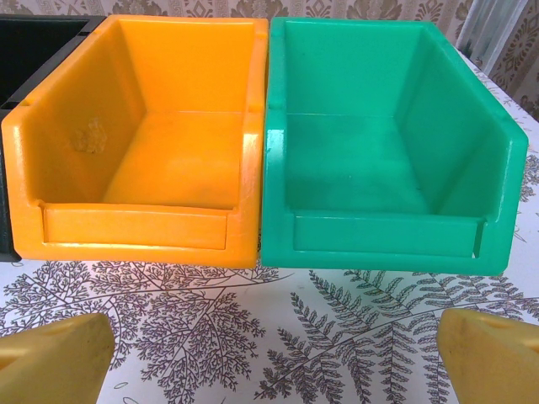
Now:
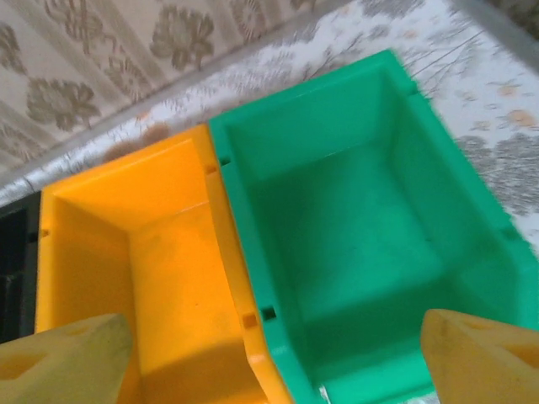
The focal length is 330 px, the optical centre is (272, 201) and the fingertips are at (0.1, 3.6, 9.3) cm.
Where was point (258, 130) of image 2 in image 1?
[307, 46]
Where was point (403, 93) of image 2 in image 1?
[437, 41]
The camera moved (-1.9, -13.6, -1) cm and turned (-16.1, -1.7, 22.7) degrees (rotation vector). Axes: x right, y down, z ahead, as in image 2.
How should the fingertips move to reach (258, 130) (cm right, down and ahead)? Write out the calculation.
Same point in image 1: (307, 46)
Lens distortion: small
Without the rotation = (307, 46) rotated by (16.1, 1.7, -22.7) degrees = (229, -90)
Shift in y = -90 - 130 = -220 px
Pixels from centre = -90 - 201 = -291 px
Depth = (focal length * move down - pixels from centre * move ahead) / shift = (330 * (-13.6) - (-291) * (-1)) / (-220) = (-4488 - 291) / (-220) = -4779 / (-220) = 21.7 cm
Right of the camera = (x - centre x) * depth / focal length = (258 - 272) * 21.7 / 330 = -0.9 cm
Down from the camera = (y - centre y) * depth / focal length = (130 - 201) * 21.7 / 330 = -4.7 cm
Offset = (right, down, depth) - fingertips = (-0.9, -4.7, 21.7) - (0.1, 3.6, 9.3) = (-1.0, -8.3, 12.4) cm
Is that point where the fingertips would close? no
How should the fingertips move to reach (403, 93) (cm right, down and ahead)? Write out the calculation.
Same point in image 1: (437, 41)
Lens distortion: small
Without the rotation = (437, 41) rotated by (16.1, 1.7, -22.7) degrees = (376, -171)
Shift in y = -171 - 93 = -264 px
Pixels from centre = -171 - 201 = -372 px
Depth = (focal length * move down - pixels from centre * move ahead) / shift = (330 * (-13.6) - (-372) * (-1)) / (-264) = (-4488 - 372) / (-264) = -4860 / (-264) = 18.4 cm
Right of the camera = (x - centre x) * depth / focal length = (403 - 272) * 18.4 / 330 = 7.3 cm
Down from the camera = (y - centre y) * depth / focal length = (93 - 201) * 18.4 / 330 = -6.0 cm
Offset = (right, down, depth) - fingertips = (7.3, -6.0, 18.4) - (0.1, 3.6, 9.3) = (7.2, -9.6, 9.1) cm
Is that point where the fingertips would close? no
